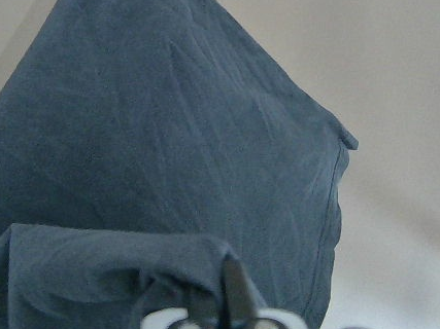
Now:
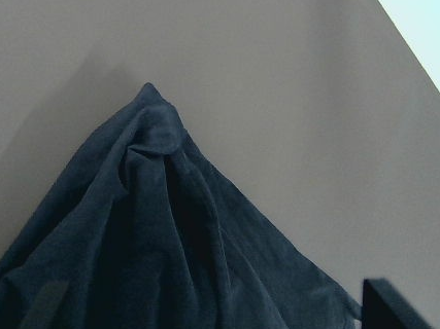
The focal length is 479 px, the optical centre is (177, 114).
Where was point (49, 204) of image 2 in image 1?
[68, 5]
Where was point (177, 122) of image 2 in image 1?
out of view
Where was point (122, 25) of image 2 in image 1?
out of view
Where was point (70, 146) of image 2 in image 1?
out of view
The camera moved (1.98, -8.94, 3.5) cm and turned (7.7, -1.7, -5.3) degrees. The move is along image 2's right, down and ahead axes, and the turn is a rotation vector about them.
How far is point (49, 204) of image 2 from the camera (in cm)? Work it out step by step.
Match in image 1: (68, 5)
Lens distortion: small
Without the rotation = (68, 5) rotated by (-7.7, 1.7, 5.3) degrees = (92, 63)
Parallax in y = 63 - 204 = -141 px
Pixels from centre = 63 - 114 = -51 px
Depth = (focal length · move down - pixels from centre · move ahead) / parallax = (479 · (-8.94) - (-51) · 3.5) / (-141) = (-4282.26 - (-178.5)) / (-141) = -4103.76 / (-141) = 29.1 cm
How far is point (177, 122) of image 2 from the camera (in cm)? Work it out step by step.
Match in image 1: out of view, so can't triangulate
Estimated depth ≈ 35.3 cm
